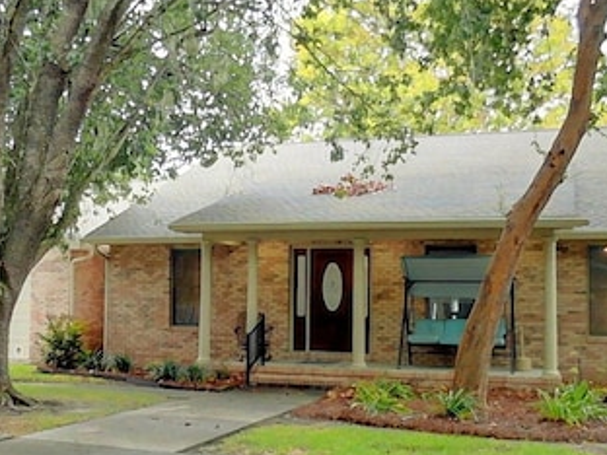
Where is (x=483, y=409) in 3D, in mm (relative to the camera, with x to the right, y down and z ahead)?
(2126, 2158, 10099)

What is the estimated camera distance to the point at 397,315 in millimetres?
14806

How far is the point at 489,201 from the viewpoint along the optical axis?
13349mm

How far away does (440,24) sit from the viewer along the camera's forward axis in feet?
31.9

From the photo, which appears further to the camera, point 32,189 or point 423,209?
point 423,209

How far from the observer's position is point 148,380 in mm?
14361

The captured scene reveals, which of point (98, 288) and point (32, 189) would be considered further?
point (98, 288)

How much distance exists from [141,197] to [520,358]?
23.7 feet

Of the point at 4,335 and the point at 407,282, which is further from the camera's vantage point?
the point at 407,282

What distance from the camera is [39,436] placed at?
8469mm

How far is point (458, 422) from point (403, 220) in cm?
399

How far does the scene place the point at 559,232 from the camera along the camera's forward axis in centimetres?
1311

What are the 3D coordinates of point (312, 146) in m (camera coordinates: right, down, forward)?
(0.18, -1.72, 18.30)

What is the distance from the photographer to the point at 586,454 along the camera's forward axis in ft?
27.0

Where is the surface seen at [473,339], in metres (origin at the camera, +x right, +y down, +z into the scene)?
(2.08, 1.37, 10.48)

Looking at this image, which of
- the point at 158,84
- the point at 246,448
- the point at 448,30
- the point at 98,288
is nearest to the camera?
the point at 246,448

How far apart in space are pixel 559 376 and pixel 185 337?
6.77 metres

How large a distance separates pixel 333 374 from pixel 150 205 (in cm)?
551

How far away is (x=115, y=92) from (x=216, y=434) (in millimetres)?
5597

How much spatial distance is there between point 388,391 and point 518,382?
253 centimetres

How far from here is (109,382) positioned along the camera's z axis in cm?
1444

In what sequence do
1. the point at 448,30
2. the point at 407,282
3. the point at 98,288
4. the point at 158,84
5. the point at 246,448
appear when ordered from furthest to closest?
the point at 98,288, the point at 407,282, the point at 158,84, the point at 448,30, the point at 246,448

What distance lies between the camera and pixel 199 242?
15387 millimetres
